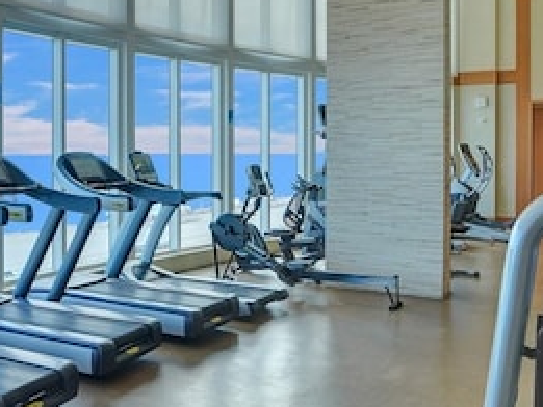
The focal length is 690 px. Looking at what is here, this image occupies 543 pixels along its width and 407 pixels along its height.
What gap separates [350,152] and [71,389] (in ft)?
15.3

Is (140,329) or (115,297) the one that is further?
(115,297)

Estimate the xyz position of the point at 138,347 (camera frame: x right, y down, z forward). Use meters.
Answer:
(-0.96, 1.03, 4.90)

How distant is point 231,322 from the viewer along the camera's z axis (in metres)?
6.42

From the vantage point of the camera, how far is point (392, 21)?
7551 millimetres

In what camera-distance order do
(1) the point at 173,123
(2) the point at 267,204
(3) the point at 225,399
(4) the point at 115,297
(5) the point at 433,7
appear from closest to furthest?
(3) the point at 225,399, (4) the point at 115,297, (5) the point at 433,7, (1) the point at 173,123, (2) the point at 267,204

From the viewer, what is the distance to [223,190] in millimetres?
9744

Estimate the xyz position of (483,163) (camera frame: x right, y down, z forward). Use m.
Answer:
(3.30, -0.69, 11.96)

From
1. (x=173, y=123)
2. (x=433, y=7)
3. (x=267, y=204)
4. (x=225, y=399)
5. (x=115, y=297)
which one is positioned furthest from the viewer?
(x=267, y=204)

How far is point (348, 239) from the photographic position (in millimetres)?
7904

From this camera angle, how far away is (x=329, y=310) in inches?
276

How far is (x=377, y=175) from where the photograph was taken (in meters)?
7.69

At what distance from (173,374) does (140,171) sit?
244 cm

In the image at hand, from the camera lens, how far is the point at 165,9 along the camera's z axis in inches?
332

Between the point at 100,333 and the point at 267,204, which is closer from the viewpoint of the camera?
the point at 100,333

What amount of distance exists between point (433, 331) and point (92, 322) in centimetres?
290

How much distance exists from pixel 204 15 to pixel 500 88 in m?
8.88

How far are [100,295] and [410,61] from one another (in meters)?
3.99

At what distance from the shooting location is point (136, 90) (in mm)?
8059

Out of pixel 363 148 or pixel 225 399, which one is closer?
pixel 225 399

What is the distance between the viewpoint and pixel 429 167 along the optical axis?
7427 millimetres

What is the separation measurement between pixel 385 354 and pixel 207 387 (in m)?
1.54

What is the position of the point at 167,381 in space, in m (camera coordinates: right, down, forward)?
(-0.72, 1.19, 4.69)
